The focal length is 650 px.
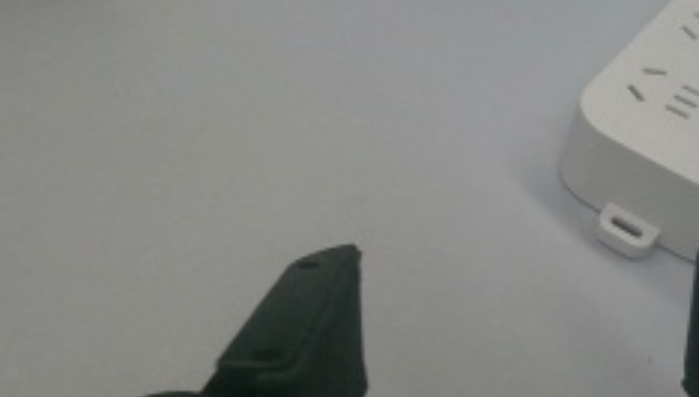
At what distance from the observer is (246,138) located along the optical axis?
0.765ft

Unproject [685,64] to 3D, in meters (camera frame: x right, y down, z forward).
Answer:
(0.111, -0.045, 0.203)

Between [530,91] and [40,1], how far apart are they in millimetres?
199

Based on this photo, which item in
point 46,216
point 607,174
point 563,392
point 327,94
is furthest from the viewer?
point 327,94

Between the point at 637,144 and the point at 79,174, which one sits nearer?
the point at 637,144

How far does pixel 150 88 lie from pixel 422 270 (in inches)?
4.90

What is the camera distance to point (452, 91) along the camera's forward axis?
246mm

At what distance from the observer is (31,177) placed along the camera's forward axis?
0.22 meters

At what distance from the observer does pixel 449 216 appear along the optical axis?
8.13 inches

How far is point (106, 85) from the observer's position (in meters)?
0.25

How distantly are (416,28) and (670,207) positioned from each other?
0.440 ft

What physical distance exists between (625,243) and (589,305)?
2.3 cm

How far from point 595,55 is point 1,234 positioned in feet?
0.72

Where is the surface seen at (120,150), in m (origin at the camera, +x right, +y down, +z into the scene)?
(-0.074, -0.015, 0.231)

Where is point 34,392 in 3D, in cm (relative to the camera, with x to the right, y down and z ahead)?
(-7.8, 5.0, 17.5)

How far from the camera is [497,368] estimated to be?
0.560 ft

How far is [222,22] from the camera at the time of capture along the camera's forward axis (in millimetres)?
277

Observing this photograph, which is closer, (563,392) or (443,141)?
(563,392)

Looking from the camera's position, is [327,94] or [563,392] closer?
[563,392]

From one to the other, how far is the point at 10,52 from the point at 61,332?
0.13m

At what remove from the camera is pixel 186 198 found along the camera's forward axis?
0.708 ft

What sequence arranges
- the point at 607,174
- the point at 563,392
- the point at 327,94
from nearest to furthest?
1. the point at 563,392
2. the point at 607,174
3. the point at 327,94

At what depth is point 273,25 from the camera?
27.6cm
